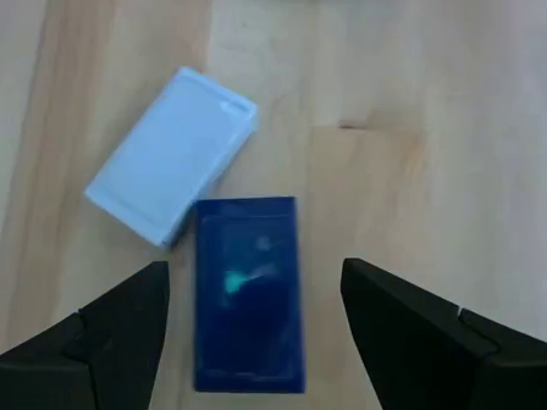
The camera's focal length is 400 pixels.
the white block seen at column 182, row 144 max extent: 0.061 m.
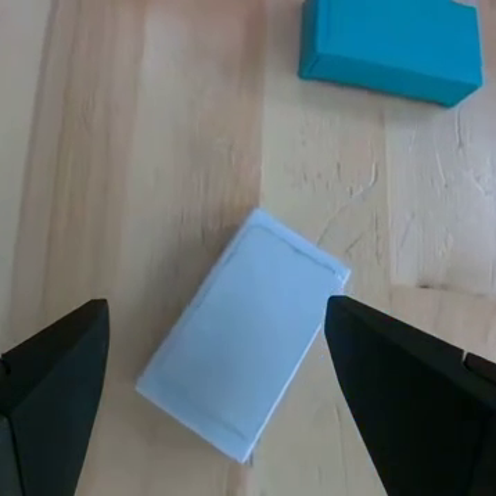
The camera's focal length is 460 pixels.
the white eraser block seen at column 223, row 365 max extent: 0.061 m.
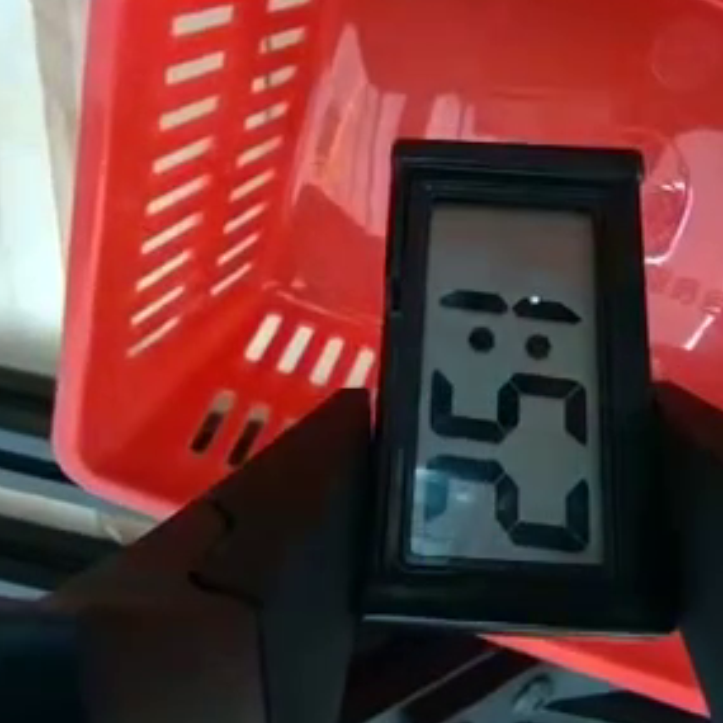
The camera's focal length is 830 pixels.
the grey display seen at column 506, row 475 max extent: 0.042 m.
